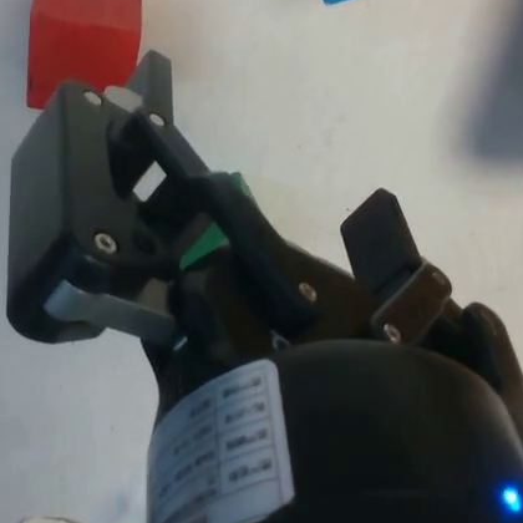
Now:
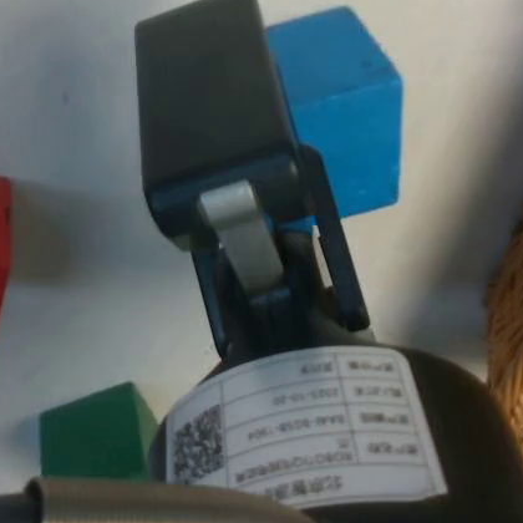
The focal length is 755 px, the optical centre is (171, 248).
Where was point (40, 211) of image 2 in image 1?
[163, 10]
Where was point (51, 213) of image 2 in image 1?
[172, 12]
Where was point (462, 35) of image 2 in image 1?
out of view
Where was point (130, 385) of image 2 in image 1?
[237, 175]
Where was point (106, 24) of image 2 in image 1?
out of view
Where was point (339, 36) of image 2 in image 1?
out of view
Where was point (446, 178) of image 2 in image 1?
out of view
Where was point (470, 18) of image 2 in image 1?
out of view
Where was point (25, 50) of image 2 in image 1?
out of view
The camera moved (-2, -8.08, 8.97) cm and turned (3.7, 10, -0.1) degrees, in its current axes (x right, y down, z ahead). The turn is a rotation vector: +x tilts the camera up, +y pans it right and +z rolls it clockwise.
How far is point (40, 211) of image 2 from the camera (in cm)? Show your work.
Match in image 1: (163, 10)
Lens distortion: small
Corrected for the turn = (163, 10) rotated by (-3.7, -10, 0.1) degrees = (31, 59)
Disparity in y = 59 - 211 = -152 px
Pixels from centre = 59 - 248 = -189 px
Depth = (focal length × move down - pixels from centre × move ahead) / disparity = (755 × (-8.08) - (-189) × 8.97) / (-152) = (-6100.4 - (-1695.33)) / (-152) = -4405.07 / (-152) = 29.0 cm
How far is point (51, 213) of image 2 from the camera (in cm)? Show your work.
Match in image 1: (172, 12)
Lens distortion: small
Corrected for the turn = (172, 12) rotated by (-3.7, -10, 0.1) degrees = (40, 61)
Disparity in y = 61 - 213 = -152 px
Pixels from centre = 61 - 248 = -187 px
Depth = (focal length × move down - pixels from centre × move ahead) / disparity = (755 × (-8.08) - (-187) × 8.97) / (-152) = (-6100.4 - (-1677.39)) / (-152) = -4423.01 / (-152) = 29.1 cm
